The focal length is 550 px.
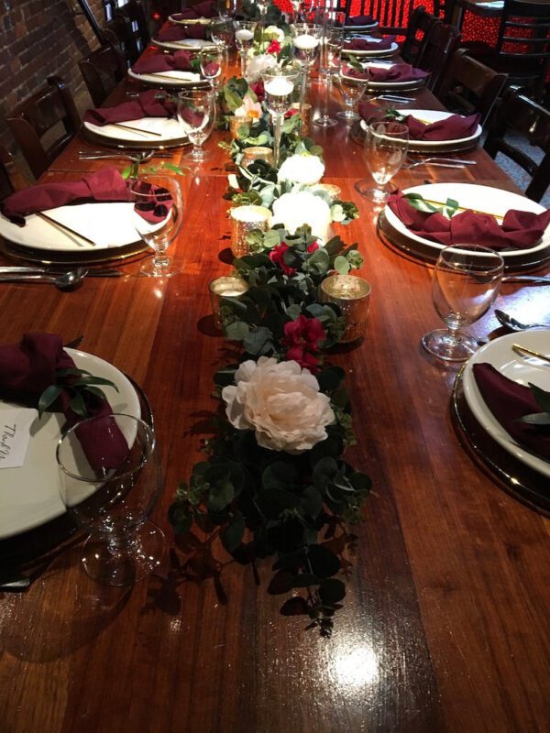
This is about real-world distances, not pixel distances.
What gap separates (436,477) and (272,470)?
8.9 inches

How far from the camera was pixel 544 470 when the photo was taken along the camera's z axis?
0.60 m

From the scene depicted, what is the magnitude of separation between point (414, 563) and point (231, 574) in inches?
7.3

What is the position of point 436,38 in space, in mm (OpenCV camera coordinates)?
(760, -1544, 2586)

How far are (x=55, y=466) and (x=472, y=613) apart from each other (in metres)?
0.46

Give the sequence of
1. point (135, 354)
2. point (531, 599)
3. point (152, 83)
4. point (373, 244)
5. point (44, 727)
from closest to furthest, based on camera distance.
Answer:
point (44, 727), point (531, 599), point (135, 354), point (373, 244), point (152, 83)

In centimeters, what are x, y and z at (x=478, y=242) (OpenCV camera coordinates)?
(37, -23, 101)

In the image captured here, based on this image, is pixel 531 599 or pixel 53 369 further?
pixel 53 369

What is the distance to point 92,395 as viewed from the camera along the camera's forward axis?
0.67 meters

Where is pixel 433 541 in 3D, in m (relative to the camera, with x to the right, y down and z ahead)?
(0.17, 0.19, 0.58)

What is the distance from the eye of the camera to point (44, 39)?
3.75m

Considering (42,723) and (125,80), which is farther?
(125,80)

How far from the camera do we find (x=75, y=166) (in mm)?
1400

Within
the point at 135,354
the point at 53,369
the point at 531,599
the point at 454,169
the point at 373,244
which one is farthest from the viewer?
the point at 454,169

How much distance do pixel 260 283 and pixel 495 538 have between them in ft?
1.49

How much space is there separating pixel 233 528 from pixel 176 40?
2.65 metres

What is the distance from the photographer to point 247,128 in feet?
4.33

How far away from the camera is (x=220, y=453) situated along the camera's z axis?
58cm

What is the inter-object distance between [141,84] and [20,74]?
1.92 m

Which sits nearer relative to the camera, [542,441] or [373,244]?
[542,441]

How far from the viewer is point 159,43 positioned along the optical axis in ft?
8.18

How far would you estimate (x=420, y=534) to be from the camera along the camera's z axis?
589 mm

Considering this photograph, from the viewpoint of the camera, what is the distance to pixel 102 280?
98 cm
